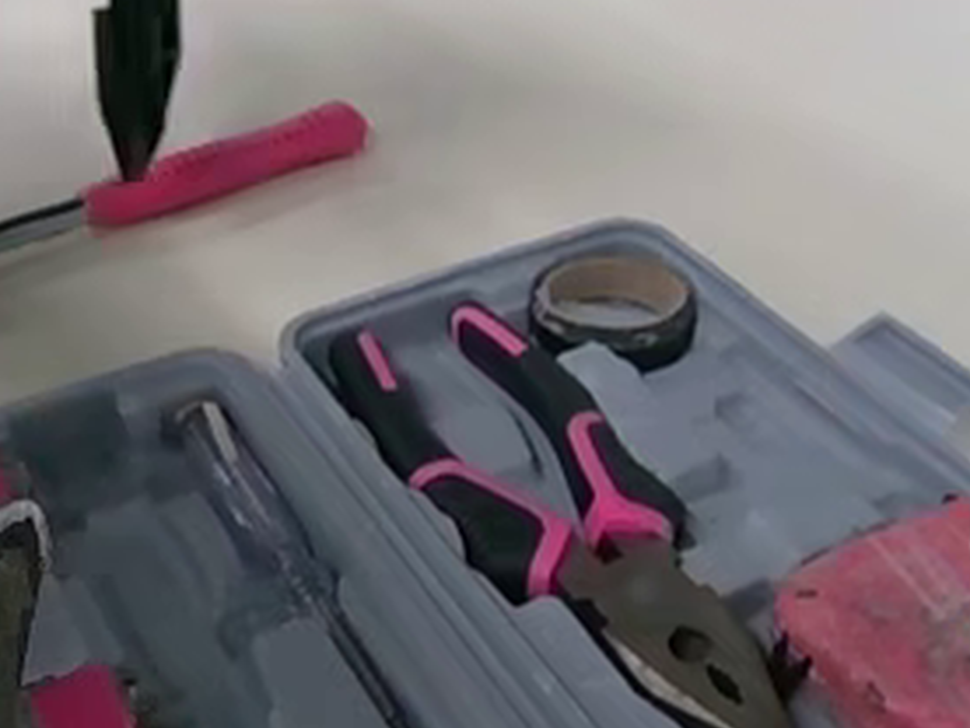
The depth of the tape roll @ (618, 302) is 363 mm.
The tape roll @ (618, 302) is roughly 42 mm across.
